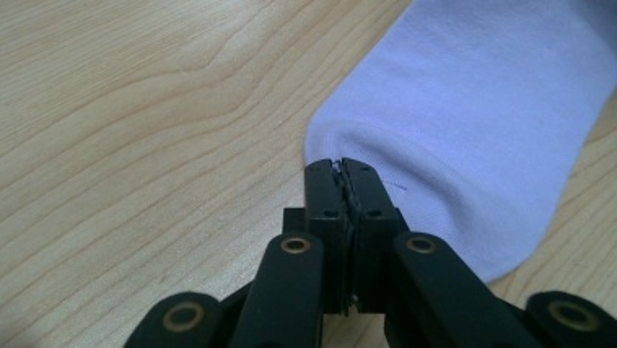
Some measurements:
In the depth comparison of point [573, 15] and point [181, 239], the closer one is point [181, 239].
As for point [511, 106] and point [310, 182], the farther away is point [511, 106].
The 3D distance between point [310, 182] and point [511, 106] comes to 8.1 centimeters.
